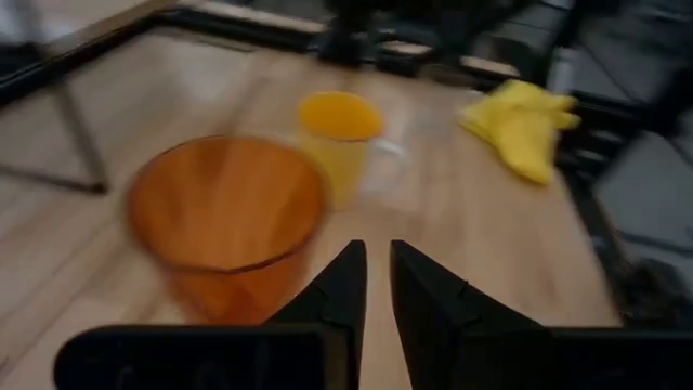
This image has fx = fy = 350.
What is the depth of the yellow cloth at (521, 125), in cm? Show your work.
Physical size ≈ 14.1 cm
Edges: (474, 103), (557, 142)
Apparent size = √((557 − 474)² + (142 − 103)²) = 92 px
Depth = focal length × physical size / apparent size = 350 × 14.1 / 92 = 53.6 cm
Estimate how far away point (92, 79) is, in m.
0.498
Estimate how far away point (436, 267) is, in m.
0.085
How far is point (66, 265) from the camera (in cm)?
29.0
